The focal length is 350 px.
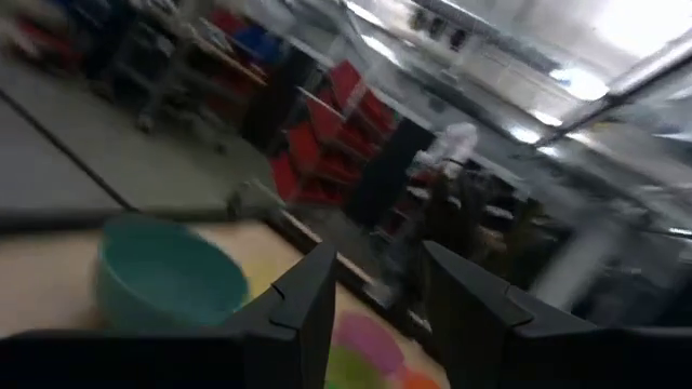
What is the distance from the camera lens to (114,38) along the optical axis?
333.2 centimetres

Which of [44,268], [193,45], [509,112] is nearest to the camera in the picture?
[44,268]

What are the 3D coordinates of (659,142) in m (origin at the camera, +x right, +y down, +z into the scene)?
(3.183, -0.575, 3.552)

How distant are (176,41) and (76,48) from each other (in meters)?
0.87

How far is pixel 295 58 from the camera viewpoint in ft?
15.31

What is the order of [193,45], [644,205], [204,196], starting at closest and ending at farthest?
[204,196], [193,45], [644,205]

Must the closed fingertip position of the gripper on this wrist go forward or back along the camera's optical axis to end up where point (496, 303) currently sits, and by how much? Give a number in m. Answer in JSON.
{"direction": "back", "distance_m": 0.042}

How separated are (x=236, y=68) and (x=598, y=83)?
3.66m

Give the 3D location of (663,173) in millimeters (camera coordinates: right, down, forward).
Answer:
(3246, -254, 3573)

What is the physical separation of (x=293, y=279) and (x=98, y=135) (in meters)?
3.10

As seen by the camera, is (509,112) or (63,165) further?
(509,112)

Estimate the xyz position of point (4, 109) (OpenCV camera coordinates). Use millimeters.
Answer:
(-2077, -534, 2095)

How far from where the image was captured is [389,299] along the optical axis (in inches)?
29.72

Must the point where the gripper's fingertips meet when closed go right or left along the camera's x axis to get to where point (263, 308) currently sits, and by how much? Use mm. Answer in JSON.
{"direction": "left", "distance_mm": 26}

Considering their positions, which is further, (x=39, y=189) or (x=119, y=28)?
(x=119, y=28)

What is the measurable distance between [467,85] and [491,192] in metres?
4.36

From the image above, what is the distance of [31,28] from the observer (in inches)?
116.54

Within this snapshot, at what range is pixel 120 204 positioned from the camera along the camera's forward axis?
76.77 inches

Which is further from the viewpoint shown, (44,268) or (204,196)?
(204,196)

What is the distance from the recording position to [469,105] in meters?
4.49

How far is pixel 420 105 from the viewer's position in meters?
4.61

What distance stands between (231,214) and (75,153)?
2044mm

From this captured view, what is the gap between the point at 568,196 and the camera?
14.099 feet

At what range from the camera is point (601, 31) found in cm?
298.6

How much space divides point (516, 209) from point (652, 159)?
13.914 ft

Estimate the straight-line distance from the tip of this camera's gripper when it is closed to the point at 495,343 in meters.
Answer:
0.05

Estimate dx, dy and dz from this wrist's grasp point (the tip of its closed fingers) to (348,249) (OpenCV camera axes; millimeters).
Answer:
(-12, 500, 3456)
